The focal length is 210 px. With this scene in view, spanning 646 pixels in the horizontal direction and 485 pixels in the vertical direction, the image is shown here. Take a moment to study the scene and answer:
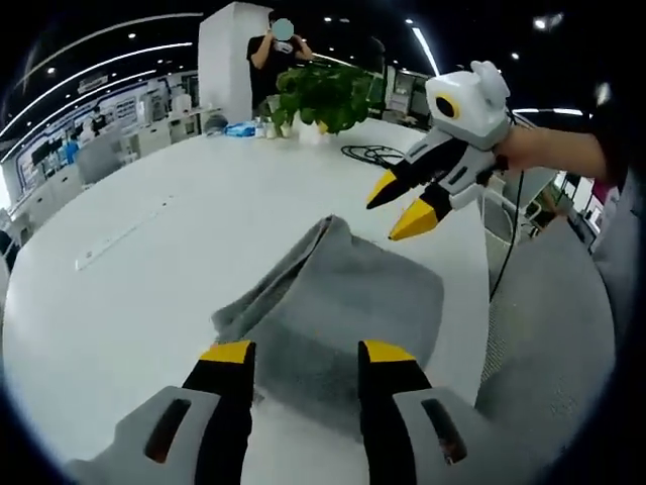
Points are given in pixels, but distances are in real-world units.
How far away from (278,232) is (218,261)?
96 millimetres

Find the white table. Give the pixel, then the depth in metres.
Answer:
[151,262], 0.245 metres

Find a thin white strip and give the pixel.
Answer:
[117,234]

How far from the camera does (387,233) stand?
327 mm

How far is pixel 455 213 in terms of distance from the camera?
41.0cm

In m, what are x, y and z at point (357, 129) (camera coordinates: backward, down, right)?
(-0.979, -0.599, 0.222)

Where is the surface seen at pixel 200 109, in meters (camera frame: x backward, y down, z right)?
(-2.258, -1.924, -1.623)

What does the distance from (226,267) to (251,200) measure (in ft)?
0.538

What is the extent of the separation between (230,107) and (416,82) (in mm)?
5208

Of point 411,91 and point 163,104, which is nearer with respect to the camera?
point 163,104

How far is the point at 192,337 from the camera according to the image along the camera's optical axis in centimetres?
17.7

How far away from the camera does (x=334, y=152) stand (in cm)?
63.2

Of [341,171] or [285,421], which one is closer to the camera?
[285,421]

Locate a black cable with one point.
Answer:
(375, 155)

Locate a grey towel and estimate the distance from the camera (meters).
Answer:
(338, 302), 0.191 meters

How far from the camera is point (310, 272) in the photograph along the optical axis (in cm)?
20.6

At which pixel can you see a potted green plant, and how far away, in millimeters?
[323, 92], 520 millimeters

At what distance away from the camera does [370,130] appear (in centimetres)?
100.2

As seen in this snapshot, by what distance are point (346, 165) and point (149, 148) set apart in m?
2.479

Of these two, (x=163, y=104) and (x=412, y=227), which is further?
(x=163, y=104)

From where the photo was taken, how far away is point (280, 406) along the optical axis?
0.140 m

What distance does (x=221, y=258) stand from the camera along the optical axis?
0.264 m

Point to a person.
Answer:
(273,55)
